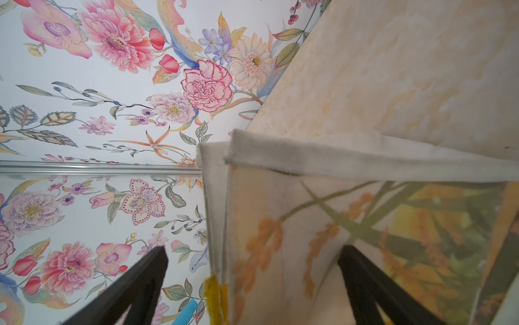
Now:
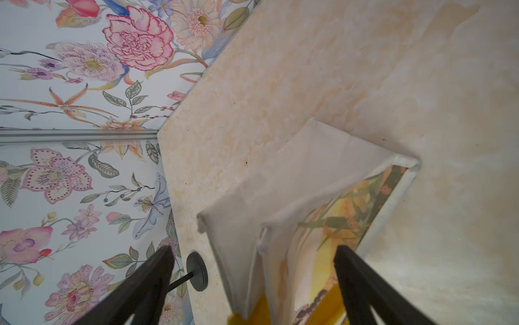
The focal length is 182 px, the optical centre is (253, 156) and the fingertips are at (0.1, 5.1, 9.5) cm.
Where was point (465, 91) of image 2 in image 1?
out of view
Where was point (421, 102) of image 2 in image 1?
out of view
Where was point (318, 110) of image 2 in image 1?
[383, 122]
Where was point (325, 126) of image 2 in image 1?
[395, 139]
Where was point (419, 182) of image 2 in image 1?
out of view
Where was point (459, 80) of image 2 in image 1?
out of view
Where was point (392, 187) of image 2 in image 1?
out of view
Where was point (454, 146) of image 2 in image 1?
out of view
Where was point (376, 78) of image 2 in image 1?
[472, 64]
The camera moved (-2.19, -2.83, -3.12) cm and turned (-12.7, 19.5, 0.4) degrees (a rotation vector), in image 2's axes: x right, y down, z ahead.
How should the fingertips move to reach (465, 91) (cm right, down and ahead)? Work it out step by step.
In image 1: out of view, so can't triangulate
Depth ≈ 18.7 cm
Right of the camera ≈ 21.9 cm
Down from the camera ≈ -6.2 cm
Offset = (right, down, depth) - fingertips = (21.9, -6.2, 18.7) - (0.1, 5.1, 9.5) = (21.8, -11.3, 9.2) cm
Between the fingers? no
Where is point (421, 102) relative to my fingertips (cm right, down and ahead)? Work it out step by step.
In image 1: out of view, so can't triangulate
Depth ≈ 21.0 cm
Right of the camera ≈ 19.5 cm
Down from the camera ≈ -5.7 cm
Offset = (right, down, depth) - fingertips = (19.5, -5.7, 21.0) - (0.1, 5.1, 9.5) = (19.4, -10.8, 11.5) cm
Between the fingers? no
